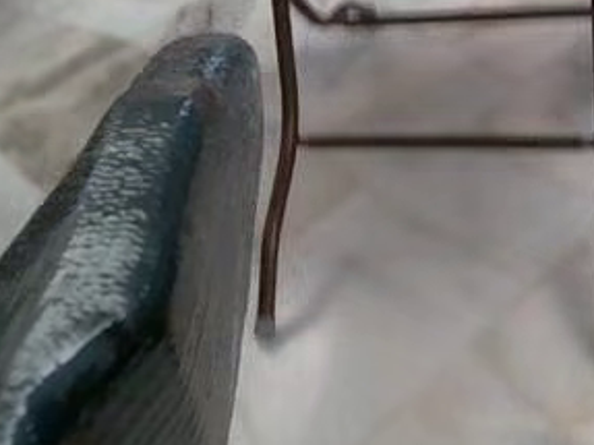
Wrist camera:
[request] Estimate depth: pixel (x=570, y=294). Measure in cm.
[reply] 95.1
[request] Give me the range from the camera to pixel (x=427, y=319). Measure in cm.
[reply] 98.7
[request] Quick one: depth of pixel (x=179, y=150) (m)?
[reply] 0.067
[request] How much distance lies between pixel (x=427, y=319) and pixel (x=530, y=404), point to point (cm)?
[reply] 15.5
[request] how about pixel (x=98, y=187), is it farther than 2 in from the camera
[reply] Yep
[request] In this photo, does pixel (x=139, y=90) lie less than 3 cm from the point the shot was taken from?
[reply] Nope
